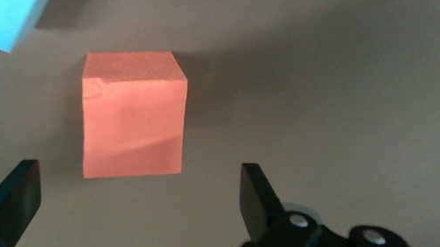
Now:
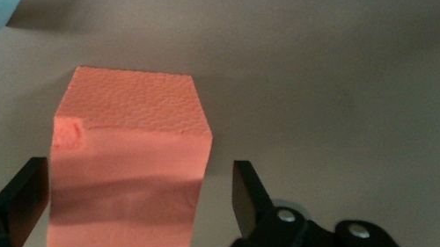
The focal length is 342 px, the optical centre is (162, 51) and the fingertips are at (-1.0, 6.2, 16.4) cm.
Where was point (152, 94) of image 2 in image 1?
[145, 63]
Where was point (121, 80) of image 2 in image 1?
[121, 57]
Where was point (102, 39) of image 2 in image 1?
[104, 31]
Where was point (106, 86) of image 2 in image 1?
[112, 61]
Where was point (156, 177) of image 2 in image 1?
[153, 111]
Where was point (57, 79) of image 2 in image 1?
[74, 64]
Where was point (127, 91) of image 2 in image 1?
[127, 63]
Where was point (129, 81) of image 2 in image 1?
[127, 57]
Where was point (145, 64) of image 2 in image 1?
[137, 46]
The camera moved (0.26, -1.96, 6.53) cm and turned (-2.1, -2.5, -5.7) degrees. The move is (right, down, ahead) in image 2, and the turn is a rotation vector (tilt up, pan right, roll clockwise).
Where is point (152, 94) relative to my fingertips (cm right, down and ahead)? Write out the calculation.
Same point in image 1: (145, 63)
Lens distortion: small
Corrected for the turn = (145, 63) rotated by (2.1, 2.5, 5.7) degrees = (159, 49)
Disparity in y = 49 - 94 = -45 px
Pixels from centre = 49 - 51 = -2 px
Depth = (focal length * move down - pixels from centre * move ahead) / disparity = (342 * (-1.96) - (-2) * 6.53) / (-45) = (-670.32 - (-13.06)) / (-45) = -657.26 / (-45) = 14.6 cm
Right of the camera = (x - centre x) * depth / focal length = (152 - 162) * 14.6 / 342 = -0.4 cm
Down from the camera = (y - centre y) * depth / focal length = (94 - 51) * 14.6 / 342 = 1.8 cm
From the fingertips = (right, down, depth) - fingertips = (-0.4, 1.8, 14.6) - (-1.0, 6.2, 16.4) = (0.6, -4.4, -1.8) cm
Between the fingers? no
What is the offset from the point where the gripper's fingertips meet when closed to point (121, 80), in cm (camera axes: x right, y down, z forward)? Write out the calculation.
Same point in image 1: (121, 57)
Lens distortion: small
Corrected for the turn = (121, 57) rotated by (2.1, 2.5, 5.7) degrees = (136, 41)
Disparity in y = 41 - 80 = -39 px
Pixels from centre = 41 - 51 = -10 px
Depth = (focal length * move down - pixels from centre * move ahead) / disparity = (342 * (-1.96) - (-10) * 6.53) / (-39) = (-670.32 - (-65.3)) / (-39) = -605.02 / (-39) = 15.5 cm
Right of the camera = (x - centre x) * depth / focal length = (121 - 162) * 15.5 / 342 = -1.9 cm
Down from the camera = (y - centre y) * depth / focal length = (80 - 51) * 15.5 / 342 = 1.3 cm
From the fingertips = (right, down, depth) - fingertips = (-1.9, 1.3, 15.5) - (-1.0, 6.2, 16.4) = (-0.9, -4.9, -0.9) cm
Between the fingers? no
